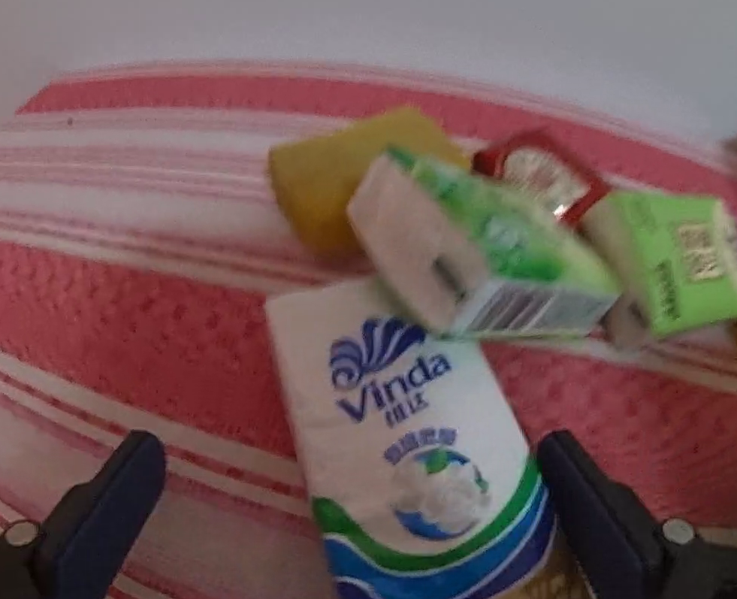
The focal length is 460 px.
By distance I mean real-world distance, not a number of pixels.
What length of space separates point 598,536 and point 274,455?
84mm

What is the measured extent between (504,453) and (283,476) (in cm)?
5.8

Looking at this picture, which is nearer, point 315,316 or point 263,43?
point 315,316

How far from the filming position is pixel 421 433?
0.321 ft

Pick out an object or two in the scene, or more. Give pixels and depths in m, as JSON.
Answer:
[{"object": "red-wrapped snack", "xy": [543, 176], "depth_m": 0.152}, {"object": "white Vinda tissue pack", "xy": [415, 469], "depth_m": 0.093}]

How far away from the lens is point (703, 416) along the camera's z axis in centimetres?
11.9

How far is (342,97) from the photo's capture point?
0.800ft

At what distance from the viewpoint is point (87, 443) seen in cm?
11.9

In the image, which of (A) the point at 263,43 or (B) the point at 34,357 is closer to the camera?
(B) the point at 34,357

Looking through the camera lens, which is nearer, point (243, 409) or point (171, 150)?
point (243, 409)

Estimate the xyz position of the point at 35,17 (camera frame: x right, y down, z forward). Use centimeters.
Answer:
(-27.1, -23.4, 24.7)

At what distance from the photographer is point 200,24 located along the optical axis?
0.262m

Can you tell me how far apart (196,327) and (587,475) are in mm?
124

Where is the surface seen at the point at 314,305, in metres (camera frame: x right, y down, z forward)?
(-0.014, 0.002, 0.120)

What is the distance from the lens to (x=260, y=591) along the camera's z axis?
0.096 m

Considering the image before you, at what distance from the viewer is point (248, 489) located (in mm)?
112

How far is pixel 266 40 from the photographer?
27.1 cm

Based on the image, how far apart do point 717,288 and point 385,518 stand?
134 mm
